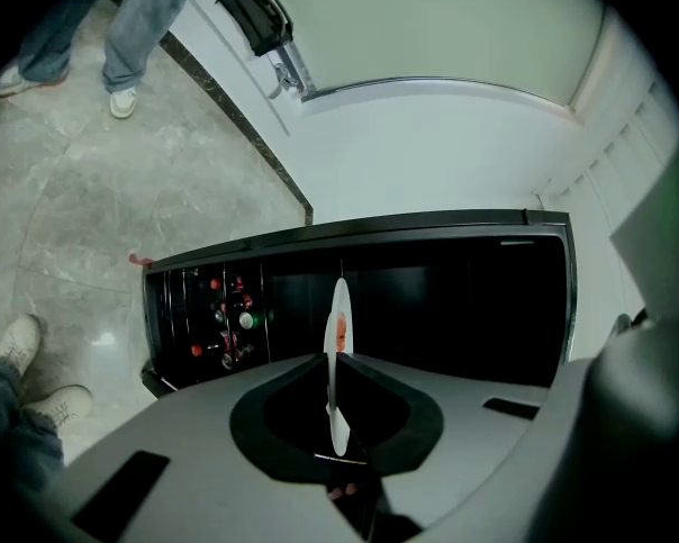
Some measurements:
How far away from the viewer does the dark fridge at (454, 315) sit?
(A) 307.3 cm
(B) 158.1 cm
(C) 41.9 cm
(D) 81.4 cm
C
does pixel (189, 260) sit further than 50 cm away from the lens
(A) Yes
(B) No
B
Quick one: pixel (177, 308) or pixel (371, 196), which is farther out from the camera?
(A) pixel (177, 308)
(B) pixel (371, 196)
B
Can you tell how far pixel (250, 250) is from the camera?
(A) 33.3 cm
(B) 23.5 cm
B
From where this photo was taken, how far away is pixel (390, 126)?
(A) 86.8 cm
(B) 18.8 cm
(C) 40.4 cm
A
